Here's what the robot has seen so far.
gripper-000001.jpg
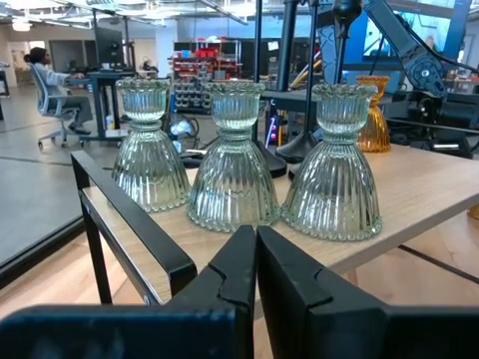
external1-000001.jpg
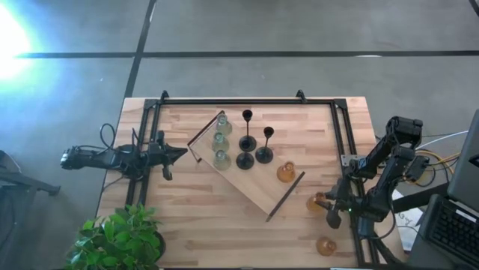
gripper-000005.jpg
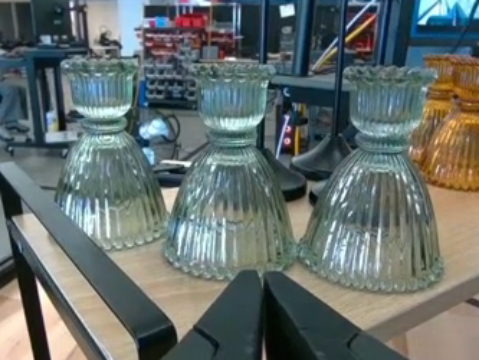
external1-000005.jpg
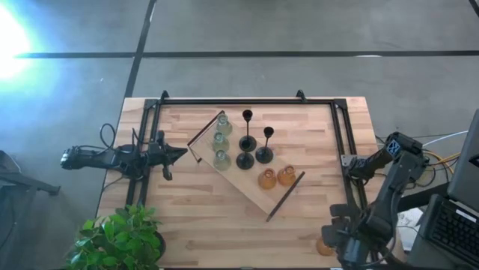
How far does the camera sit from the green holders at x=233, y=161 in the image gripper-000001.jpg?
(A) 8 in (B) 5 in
(A)

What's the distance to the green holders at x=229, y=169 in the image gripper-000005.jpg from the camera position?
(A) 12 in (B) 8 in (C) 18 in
(B)

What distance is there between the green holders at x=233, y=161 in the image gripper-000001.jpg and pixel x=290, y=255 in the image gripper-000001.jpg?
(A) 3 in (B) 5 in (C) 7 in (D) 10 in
(B)

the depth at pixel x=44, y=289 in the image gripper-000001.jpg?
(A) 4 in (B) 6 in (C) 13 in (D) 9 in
(C)

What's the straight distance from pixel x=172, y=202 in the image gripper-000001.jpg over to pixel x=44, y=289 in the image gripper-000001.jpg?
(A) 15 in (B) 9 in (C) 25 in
(B)

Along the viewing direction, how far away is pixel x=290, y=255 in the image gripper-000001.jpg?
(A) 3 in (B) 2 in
(A)

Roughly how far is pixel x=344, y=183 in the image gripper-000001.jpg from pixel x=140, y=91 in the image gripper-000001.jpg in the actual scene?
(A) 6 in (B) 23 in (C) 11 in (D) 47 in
(A)

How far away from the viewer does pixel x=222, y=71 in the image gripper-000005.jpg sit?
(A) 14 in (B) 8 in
(B)

